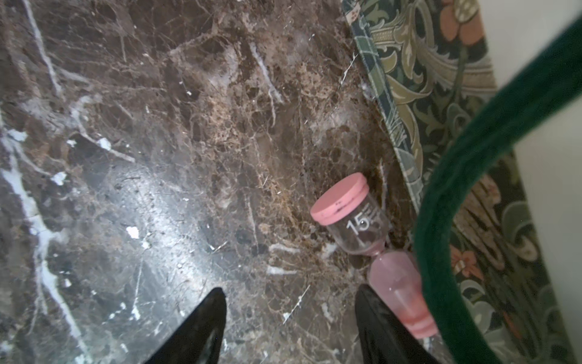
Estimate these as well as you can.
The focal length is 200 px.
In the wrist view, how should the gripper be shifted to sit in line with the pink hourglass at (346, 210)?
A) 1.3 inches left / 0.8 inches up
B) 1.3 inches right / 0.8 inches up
B

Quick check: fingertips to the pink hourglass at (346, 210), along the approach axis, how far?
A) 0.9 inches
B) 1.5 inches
B

